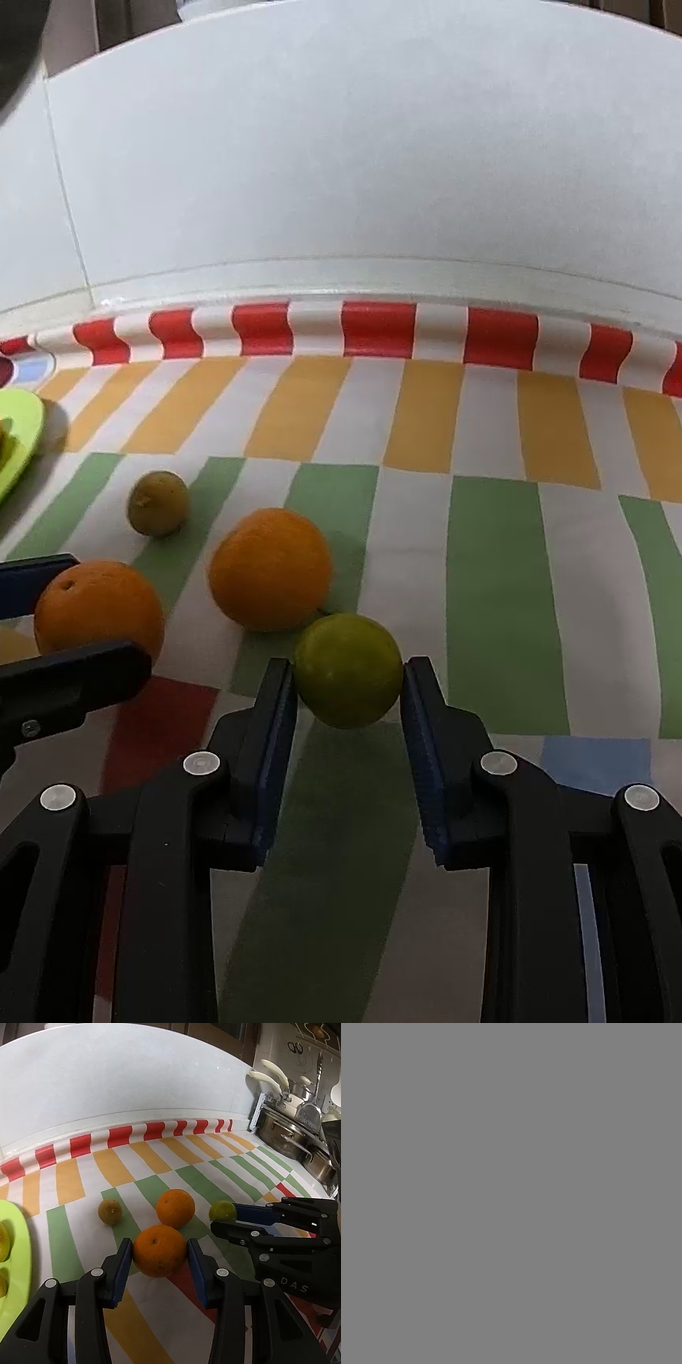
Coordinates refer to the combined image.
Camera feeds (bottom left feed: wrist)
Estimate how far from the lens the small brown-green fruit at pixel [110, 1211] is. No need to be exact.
about 16 centimetres
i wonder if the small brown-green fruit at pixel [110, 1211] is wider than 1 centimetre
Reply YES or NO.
YES
